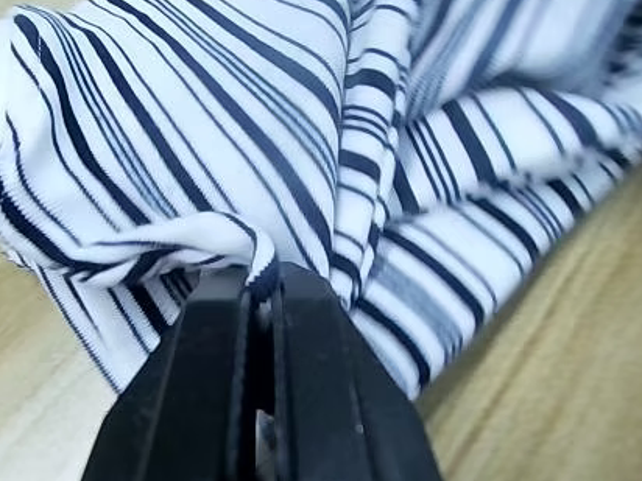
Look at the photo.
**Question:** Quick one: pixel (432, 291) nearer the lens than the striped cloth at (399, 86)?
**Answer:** yes

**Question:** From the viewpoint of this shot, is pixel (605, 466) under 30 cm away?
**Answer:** yes

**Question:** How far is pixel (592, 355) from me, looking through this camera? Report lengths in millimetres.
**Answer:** about 115 mm

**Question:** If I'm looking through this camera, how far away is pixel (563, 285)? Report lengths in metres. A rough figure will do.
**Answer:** about 0.12 m

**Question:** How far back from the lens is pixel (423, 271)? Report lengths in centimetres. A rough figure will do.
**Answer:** about 11 cm

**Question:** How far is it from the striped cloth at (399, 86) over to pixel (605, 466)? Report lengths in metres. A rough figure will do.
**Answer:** about 0.10 m

